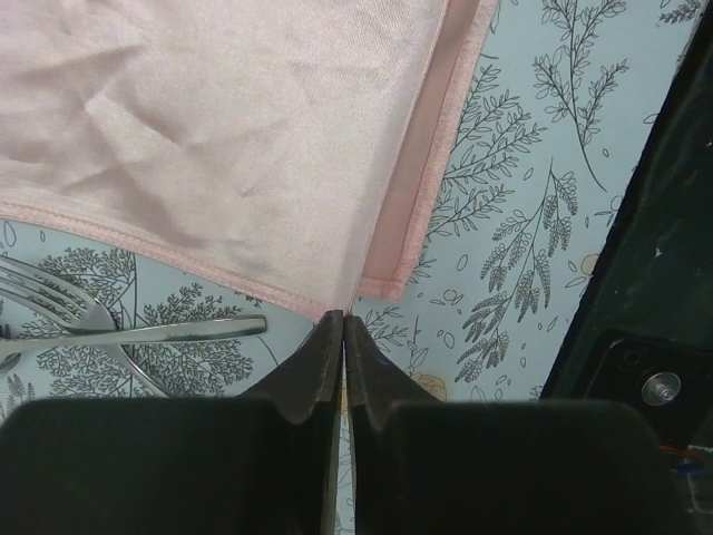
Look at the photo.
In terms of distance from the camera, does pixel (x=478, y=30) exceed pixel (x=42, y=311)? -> no
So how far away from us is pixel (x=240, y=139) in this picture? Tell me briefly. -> 17.8 cm or so.
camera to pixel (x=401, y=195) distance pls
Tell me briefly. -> About 18.4 cm from the camera.
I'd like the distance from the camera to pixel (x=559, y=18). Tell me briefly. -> It's about 16.7 cm away.
